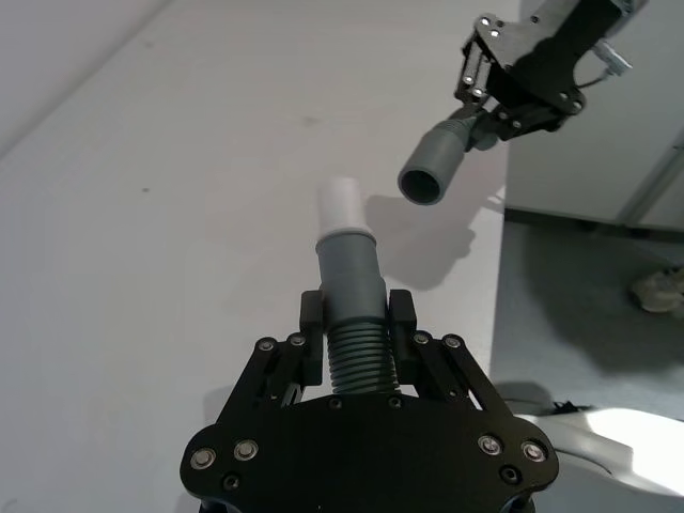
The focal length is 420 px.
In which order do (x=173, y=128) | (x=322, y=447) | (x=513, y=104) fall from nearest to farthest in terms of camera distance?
(x=322, y=447)
(x=513, y=104)
(x=173, y=128)

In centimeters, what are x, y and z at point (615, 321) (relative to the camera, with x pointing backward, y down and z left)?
(-121.6, 18.5, -79.9)

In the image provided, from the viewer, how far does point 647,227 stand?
1.31m

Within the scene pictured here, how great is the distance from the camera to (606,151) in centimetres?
111.3

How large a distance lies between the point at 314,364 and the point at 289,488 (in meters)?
0.06

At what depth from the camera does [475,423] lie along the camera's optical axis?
0.375 ft

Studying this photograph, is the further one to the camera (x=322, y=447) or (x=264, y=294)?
(x=264, y=294)

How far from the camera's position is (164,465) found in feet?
0.86

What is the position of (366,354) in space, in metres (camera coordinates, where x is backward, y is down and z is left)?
(-0.159, 0.036, -0.009)

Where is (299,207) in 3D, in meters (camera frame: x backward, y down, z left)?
(-0.402, -0.048, 0.039)

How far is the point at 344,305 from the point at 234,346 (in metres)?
0.18

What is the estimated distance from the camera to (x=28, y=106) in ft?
1.48

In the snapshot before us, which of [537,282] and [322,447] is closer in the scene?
[322,447]

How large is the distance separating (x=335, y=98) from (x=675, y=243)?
4.934 feet

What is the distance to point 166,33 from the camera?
1.949 feet

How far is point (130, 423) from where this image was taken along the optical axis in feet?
0.90

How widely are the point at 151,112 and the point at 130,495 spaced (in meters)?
0.40

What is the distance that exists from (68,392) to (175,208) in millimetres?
178

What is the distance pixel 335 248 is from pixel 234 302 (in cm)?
19.0

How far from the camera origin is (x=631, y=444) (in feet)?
2.41

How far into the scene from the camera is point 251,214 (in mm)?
396

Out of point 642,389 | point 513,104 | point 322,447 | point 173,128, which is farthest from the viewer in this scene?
point 642,389

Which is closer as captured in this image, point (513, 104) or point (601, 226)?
point (513, 104)
